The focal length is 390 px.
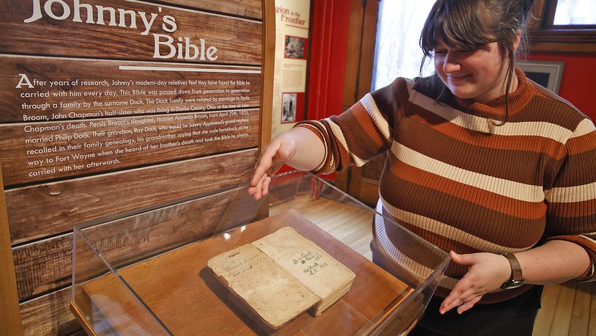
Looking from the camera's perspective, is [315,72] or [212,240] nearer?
[212,240]

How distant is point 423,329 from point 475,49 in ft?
2.53

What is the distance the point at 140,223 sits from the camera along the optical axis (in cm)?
92

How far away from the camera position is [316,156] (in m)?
1.19

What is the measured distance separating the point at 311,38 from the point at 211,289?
11.8ft

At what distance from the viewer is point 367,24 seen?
3.74 meters

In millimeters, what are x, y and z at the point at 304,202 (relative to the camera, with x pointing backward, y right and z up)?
(-1120, 18, -99)

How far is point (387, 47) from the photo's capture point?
3.70 m

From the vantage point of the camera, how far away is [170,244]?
36.8 inches

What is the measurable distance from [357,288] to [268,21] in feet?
3.17

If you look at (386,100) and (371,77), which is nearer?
(386,100)

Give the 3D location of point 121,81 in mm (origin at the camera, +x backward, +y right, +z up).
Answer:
(-1065, -478, 234)

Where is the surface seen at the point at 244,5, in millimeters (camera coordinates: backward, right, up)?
(-1316, -178, 544)

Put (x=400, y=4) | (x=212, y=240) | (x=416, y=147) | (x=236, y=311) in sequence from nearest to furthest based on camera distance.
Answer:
(x=236, y=311), (x=212, y=240), (x=416, y=147), (x=400, y=4)

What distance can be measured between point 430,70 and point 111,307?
47.3 inches

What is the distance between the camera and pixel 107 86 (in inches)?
40.9

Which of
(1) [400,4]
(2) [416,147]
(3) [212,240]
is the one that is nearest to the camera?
(3) [212,240]

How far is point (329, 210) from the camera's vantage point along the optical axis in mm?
1071

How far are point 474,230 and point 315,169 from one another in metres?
0.48

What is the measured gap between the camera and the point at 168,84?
117 cm

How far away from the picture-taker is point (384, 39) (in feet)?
12.1

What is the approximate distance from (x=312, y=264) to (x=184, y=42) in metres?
0.76

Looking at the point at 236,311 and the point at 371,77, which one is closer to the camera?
the point at 236,311
